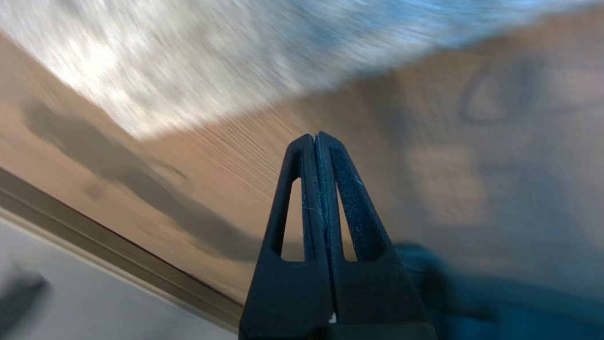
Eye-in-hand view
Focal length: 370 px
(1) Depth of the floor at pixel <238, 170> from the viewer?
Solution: 39.3 centimetres
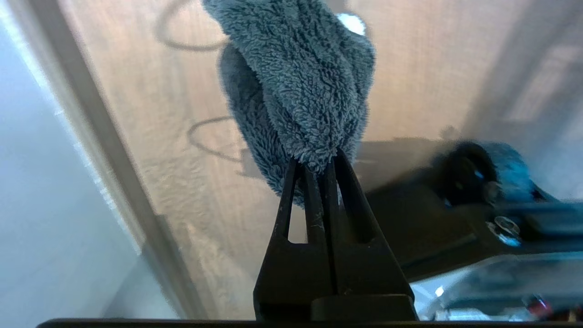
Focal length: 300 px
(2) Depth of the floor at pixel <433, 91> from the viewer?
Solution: 46.2 centimetres
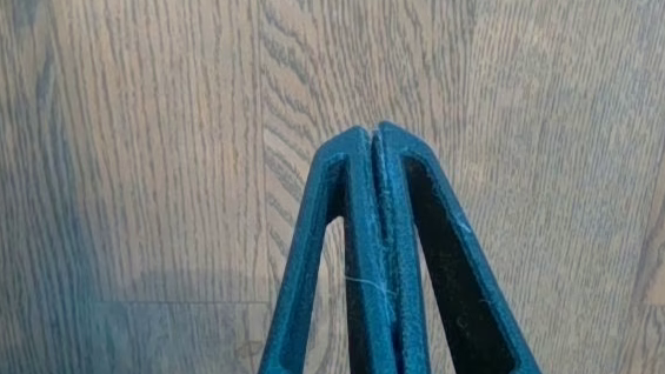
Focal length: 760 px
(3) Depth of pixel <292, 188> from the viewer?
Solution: 48.8 centimetres
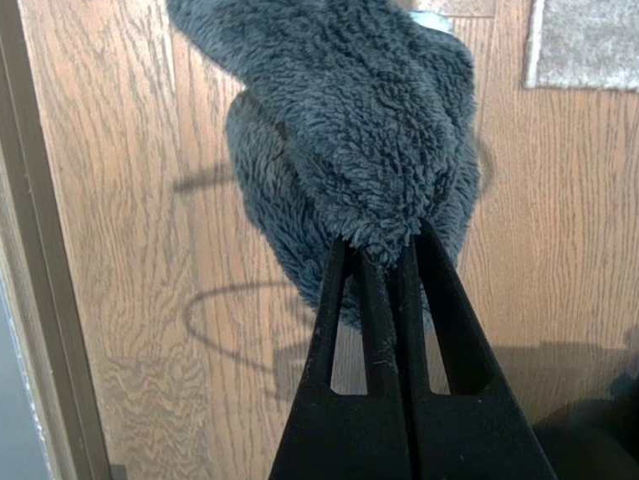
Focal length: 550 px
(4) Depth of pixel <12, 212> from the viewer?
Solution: 43.1 centimetres
